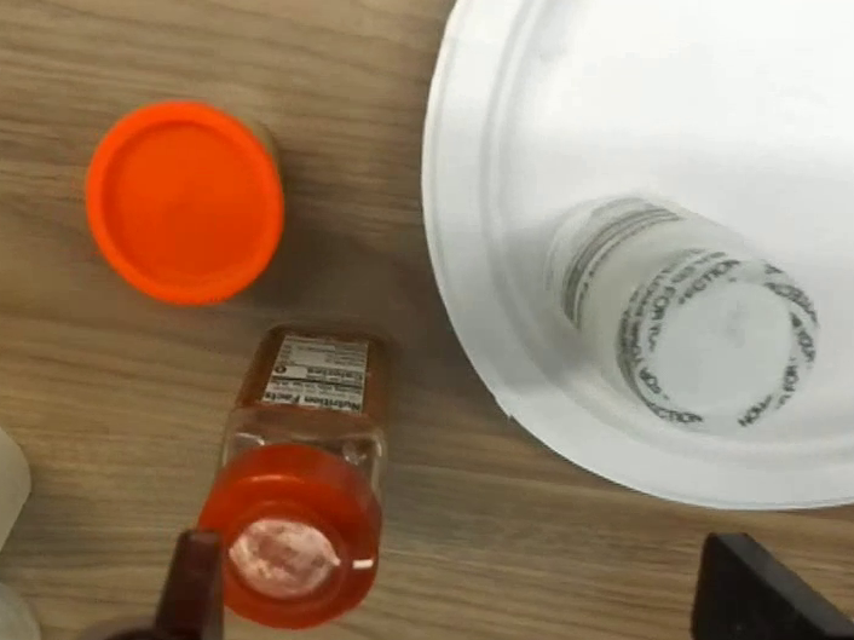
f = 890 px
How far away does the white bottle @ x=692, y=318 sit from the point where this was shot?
about 19.3 cm
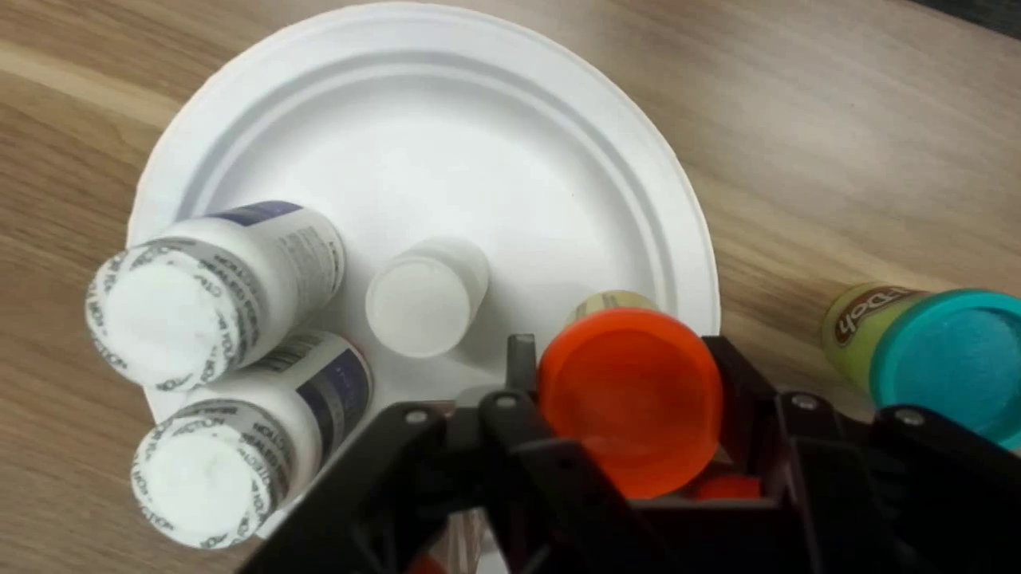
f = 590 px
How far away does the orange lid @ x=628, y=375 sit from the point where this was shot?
about 15.3 cm
